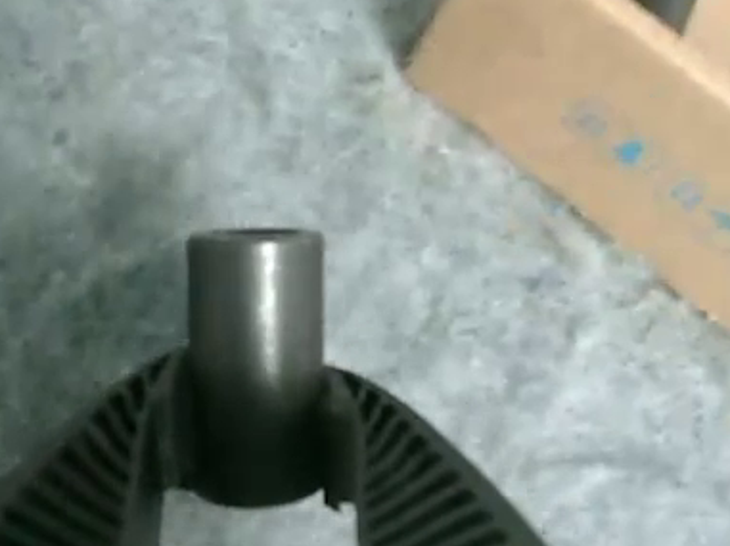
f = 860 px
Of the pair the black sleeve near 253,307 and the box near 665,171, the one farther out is the box.
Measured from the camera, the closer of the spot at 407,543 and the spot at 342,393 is the spot at 407,543.
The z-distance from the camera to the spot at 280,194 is 0.174 m.
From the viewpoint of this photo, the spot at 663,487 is 0.177 m away.
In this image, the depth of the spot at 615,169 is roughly 0.174 m.
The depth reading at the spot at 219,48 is 0.181 m.
